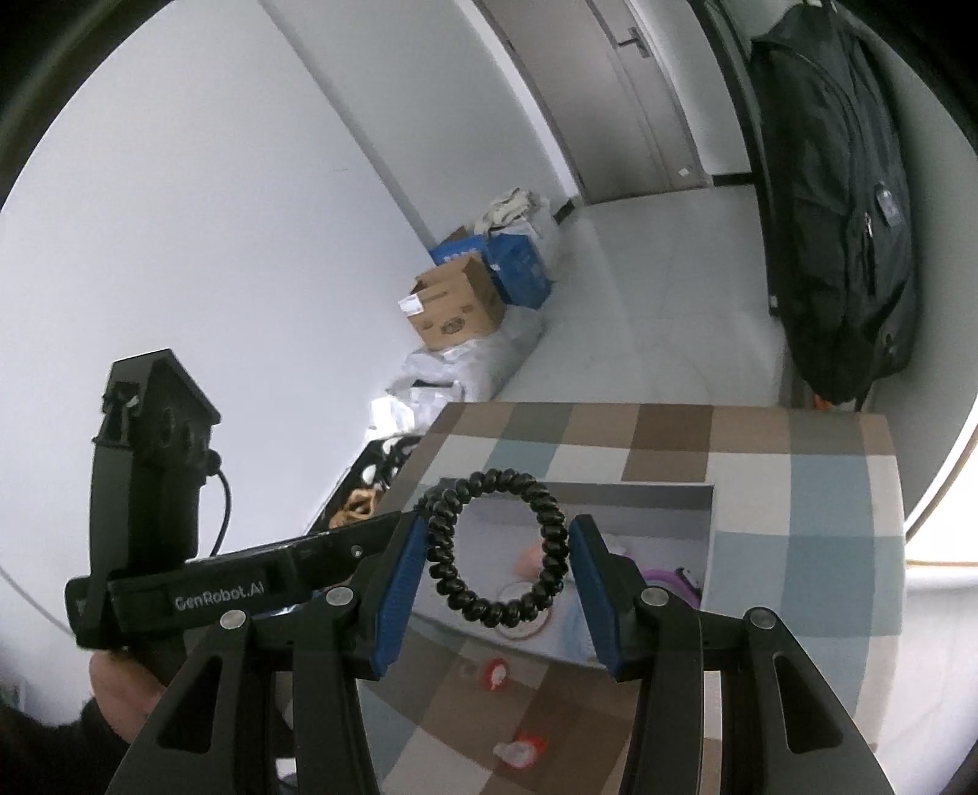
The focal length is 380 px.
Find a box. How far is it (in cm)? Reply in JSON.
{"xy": [453, 304], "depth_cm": 110.4}
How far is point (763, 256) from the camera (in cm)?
102.9
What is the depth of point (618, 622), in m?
0.069
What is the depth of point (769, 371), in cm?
73.2
